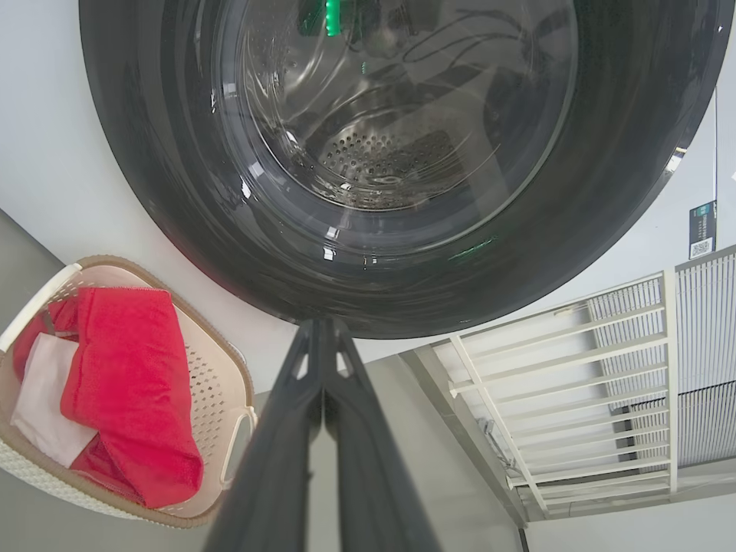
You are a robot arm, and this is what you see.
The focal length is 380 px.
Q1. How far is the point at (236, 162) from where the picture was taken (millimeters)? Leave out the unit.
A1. 363

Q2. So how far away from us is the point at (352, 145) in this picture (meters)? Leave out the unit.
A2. 0.397

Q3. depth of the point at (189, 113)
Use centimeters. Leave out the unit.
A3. 31.1

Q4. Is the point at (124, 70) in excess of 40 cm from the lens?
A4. no

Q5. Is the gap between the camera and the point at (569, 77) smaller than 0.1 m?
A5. no

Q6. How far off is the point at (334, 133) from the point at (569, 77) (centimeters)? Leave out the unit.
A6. 21.0

